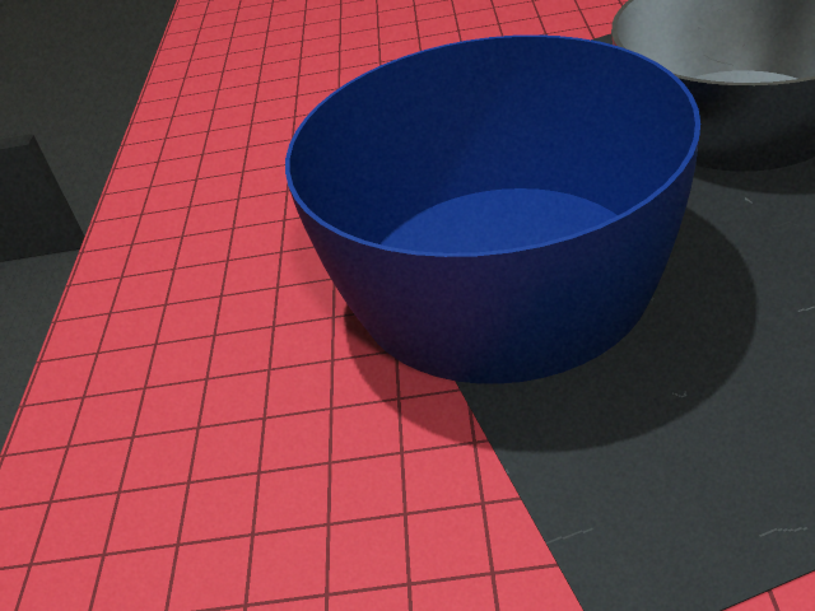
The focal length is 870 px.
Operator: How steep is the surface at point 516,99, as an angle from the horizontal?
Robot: 81 deg
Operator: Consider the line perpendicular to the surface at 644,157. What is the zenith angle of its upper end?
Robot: 79 deg
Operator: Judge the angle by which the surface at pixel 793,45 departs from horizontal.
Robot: 69 deg
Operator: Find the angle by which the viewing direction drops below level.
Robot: 41 deg
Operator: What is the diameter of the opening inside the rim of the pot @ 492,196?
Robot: 0.167 metres
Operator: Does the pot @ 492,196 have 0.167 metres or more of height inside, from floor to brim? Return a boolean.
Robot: false
